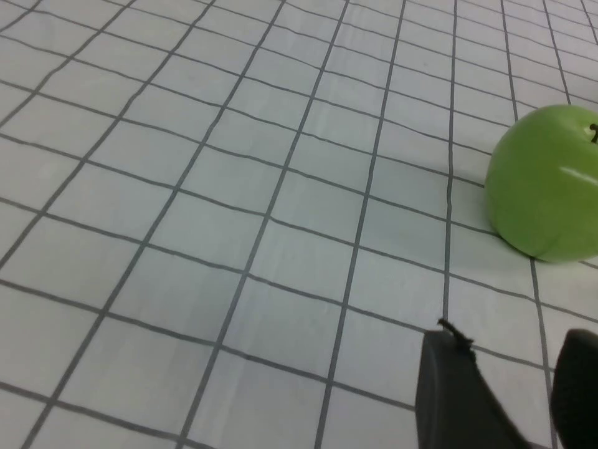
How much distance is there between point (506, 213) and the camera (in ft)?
0.969

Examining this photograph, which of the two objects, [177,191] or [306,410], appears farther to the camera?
[177,191]

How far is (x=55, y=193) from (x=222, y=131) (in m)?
0.100

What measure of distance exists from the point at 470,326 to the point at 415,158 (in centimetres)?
12.3

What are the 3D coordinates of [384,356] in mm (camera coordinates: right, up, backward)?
(37, -57, -245)

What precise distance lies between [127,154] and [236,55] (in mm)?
128

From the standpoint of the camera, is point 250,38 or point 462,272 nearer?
point 462,272

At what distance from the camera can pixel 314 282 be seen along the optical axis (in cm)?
26.5

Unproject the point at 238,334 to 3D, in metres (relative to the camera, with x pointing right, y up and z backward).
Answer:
(-0.025, -0.046, -0.236)

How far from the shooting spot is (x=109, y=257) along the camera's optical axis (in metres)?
0.249

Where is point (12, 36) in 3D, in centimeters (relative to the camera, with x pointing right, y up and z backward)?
(-17.5, 11.5, -34.5)

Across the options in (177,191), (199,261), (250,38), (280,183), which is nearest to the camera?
(199,261)

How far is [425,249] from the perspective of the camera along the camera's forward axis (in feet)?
0.972

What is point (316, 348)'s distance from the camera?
0.788 ft

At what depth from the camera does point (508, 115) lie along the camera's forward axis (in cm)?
41.2

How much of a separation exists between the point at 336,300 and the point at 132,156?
131mm

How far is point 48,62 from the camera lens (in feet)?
1.101

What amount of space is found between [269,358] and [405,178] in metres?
0.152

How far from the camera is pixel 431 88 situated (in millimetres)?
414

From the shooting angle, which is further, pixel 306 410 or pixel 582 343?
pixel 306 410

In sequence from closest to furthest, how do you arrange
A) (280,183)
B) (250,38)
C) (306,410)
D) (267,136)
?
(306,410), (280,183), (267,136), (250,38)

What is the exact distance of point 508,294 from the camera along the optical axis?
11.30 inches

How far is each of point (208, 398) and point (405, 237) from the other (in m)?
0.138
